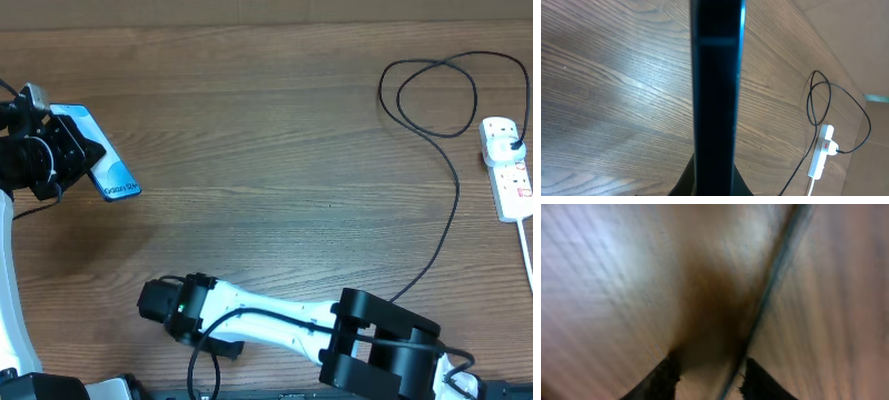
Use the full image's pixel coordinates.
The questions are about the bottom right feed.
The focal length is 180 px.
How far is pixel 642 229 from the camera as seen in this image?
6.3 cm

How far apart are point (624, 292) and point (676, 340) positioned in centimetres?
3.2

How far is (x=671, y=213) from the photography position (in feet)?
0.200

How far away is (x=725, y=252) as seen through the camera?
2.66 inches

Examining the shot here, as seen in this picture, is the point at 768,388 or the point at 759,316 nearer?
the point at 768,388

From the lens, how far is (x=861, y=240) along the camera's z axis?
0.223 feet

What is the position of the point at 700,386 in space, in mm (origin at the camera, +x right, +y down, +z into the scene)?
(-7, 49, 101)

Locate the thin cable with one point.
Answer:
[769,286]

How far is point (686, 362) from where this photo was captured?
0.092 metres

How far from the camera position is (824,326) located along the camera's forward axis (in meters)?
0.086

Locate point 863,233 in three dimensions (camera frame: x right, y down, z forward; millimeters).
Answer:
(57, -26, 67)

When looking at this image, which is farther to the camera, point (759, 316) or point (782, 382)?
point (782, 382)

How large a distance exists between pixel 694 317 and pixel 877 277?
0.268 feet

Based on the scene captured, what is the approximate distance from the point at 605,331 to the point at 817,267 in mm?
98

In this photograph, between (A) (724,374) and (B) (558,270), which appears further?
(A) (724,374)

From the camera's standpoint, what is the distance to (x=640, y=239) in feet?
0.211

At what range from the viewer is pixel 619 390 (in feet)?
0.325

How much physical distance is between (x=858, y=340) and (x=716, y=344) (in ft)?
0.242
